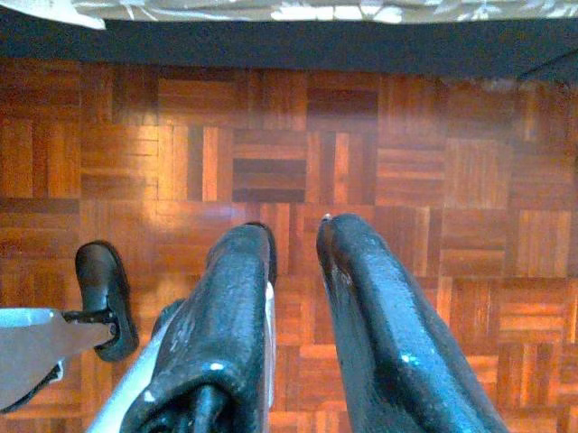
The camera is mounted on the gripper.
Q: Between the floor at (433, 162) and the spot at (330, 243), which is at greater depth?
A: the floor at (433, 162)
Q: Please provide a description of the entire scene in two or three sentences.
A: The view looks down past two dark gripper fingers towards a glossy reddish-brown wooden floor laid in a parquet pattern. A dark band and a strip of pale patterned material run across the top of the picture. At the lower left, there are pale grey or white shapes and a rounded black object.
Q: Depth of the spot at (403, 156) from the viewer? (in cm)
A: roughly 68.3 cm
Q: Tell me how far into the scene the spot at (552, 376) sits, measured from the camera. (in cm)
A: roughly 72.9 cm
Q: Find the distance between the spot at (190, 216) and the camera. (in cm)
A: roughly 66.8 cm
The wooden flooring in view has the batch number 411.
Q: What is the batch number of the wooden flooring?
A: The batch number of the wooden flooring is 411.
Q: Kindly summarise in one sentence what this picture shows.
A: The picture shows two dark gripper fingers above a shiny wooden parquet floor, with pale patterned material along the top edge.
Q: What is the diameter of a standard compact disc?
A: 12 centimetres
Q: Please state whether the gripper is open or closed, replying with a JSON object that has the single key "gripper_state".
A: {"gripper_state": "open"}
